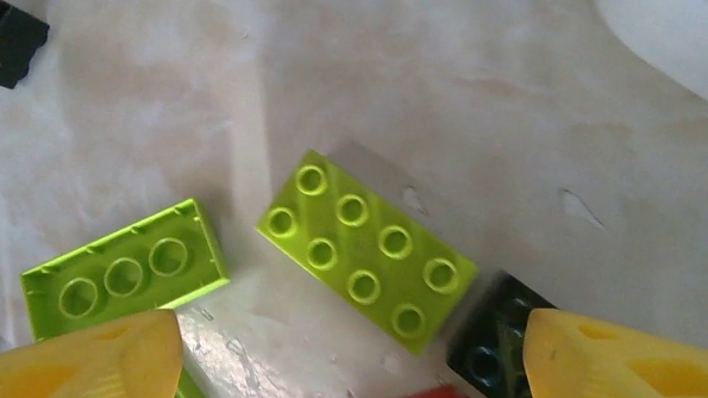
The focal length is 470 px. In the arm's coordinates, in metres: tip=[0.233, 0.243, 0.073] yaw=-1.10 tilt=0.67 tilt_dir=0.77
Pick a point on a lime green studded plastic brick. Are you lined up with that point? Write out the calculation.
Lime green studded plastic brick: pixel (402, 277)
Where the gripper would land, going straight down: (386, 305)
Error right in the picture ≈ 0.005 m
Error up in the picture ≈ 0.008 m
Picture right, in the arm's axes = (cos(yaw), sin(yaw)) = (cos(-1.10), sin(-1.10)) = (0.454, -0.891)
Picture up, in the arm's axes = (-sin(yaw), cos(yaw)) = (0.891, 0.454)
Move = error right * picture right + error up * picture up = 0.005 * (0.454, -0.891) + 0.008 * (0.891, 0.454) = (0.009, -0.001) m
Goal = tip + move = (0.233, 0.243) + (0.009, -0.001) = (0.242, 0.242) m
Distance to move = sqrt(0.009^2 + (-0.001)^2) = 0.009 m
Lined up (within 0.02 m)? 0.009 < 0.02, so yes
